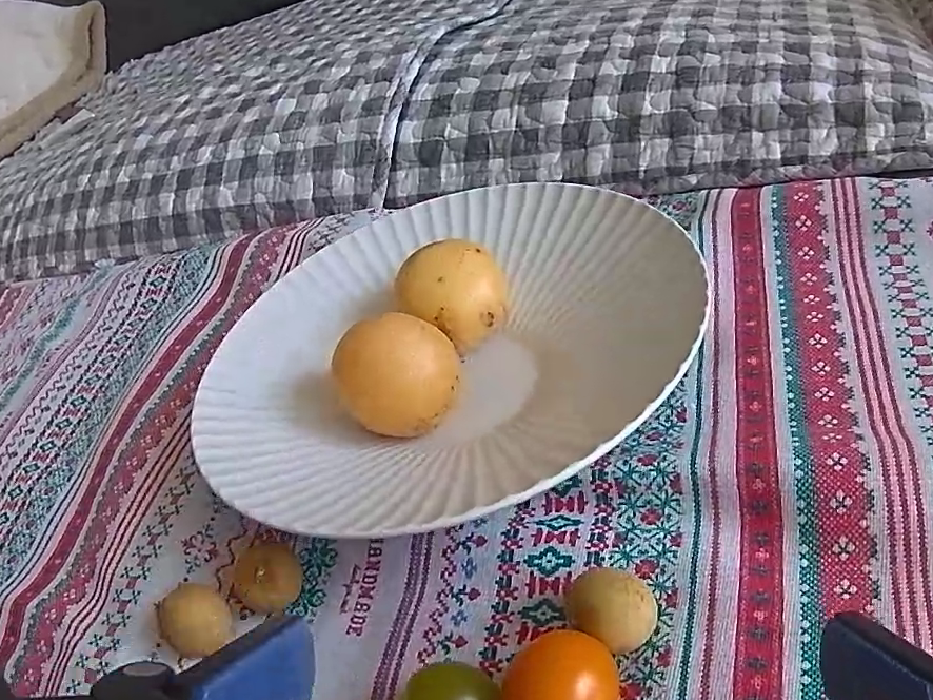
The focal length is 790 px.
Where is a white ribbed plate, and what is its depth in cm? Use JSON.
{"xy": [611, 285], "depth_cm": 32.1}
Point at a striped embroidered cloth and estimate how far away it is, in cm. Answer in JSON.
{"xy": [920, 423], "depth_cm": 25.8}
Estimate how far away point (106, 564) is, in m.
0.29
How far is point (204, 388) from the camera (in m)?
0.30
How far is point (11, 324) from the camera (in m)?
0.51
